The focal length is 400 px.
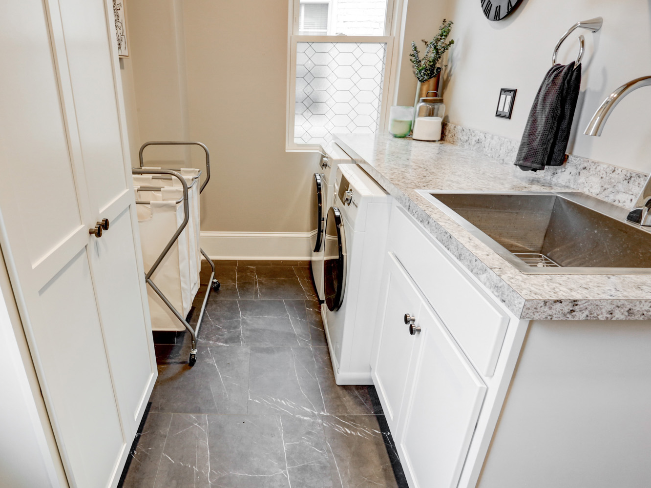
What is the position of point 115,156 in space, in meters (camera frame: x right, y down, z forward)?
(-0.65, -0.27, 1.23)

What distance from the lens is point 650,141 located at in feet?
3.89

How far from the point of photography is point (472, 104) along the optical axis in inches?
87.1

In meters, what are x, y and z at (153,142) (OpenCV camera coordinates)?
(-0.96, -0.57, 2.20)

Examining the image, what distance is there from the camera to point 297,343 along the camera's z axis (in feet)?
6.89

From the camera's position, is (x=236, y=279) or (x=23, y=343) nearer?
(x=23, y=343)

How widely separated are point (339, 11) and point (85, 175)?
2.22 m

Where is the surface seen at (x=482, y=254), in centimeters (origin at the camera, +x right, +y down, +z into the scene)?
(33, 2, 84)

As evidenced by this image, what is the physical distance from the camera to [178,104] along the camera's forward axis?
8.05 feet

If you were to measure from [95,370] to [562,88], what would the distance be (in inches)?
68.6

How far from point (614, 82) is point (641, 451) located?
3.65 feet

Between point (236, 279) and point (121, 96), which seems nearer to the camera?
point (121, 96)

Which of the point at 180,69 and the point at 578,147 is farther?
the point at 180,69

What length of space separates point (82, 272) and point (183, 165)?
1.69 m

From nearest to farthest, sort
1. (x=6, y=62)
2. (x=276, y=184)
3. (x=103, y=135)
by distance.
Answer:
(x=6, y=62) → (x=103, y=135) → (x=276, y=184)

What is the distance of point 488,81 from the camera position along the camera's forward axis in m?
2.05

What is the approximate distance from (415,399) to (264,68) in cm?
228

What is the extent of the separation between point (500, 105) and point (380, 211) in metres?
0.93

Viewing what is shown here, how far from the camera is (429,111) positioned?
8.10 feet

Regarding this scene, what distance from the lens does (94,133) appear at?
107 centimetres

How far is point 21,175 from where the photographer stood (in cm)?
76

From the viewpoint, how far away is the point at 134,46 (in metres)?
2.31

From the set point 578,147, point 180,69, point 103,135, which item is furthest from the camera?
point 180,69
